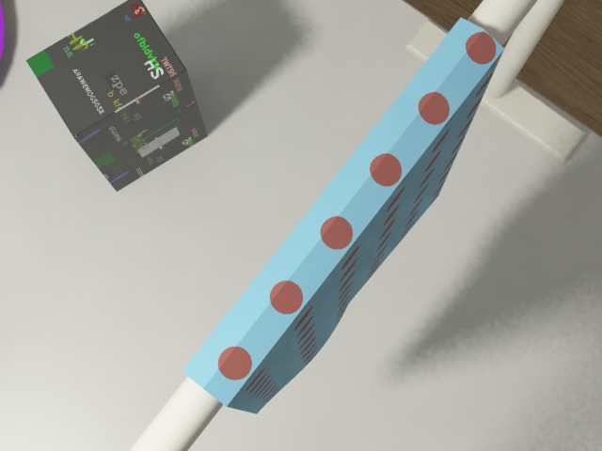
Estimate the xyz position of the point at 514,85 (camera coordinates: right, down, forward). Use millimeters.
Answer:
(174, -114, 868)

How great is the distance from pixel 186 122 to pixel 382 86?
6.88 inches

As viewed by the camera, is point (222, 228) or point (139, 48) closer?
point (139, 48)

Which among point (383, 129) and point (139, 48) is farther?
point (139, 48)

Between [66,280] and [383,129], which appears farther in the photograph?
[66,280]

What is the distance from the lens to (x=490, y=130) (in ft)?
2.865

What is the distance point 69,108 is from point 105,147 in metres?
0.056

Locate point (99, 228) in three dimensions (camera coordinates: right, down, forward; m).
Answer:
(-0.163, 0.003, 0.858)

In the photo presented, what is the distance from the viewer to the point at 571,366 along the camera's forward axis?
838 millimetres

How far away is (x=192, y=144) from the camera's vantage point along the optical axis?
2.839ft

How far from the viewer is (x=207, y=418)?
420mm

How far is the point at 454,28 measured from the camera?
0.445 meters

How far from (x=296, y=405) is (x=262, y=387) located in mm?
306

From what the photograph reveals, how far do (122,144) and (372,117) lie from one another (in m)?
0.219

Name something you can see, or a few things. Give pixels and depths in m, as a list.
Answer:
- box (121, 93): 0.703 m

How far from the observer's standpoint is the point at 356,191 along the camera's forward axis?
42.8 cm

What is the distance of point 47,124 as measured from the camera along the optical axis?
0.873 metres

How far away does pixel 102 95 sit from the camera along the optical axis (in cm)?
70.2
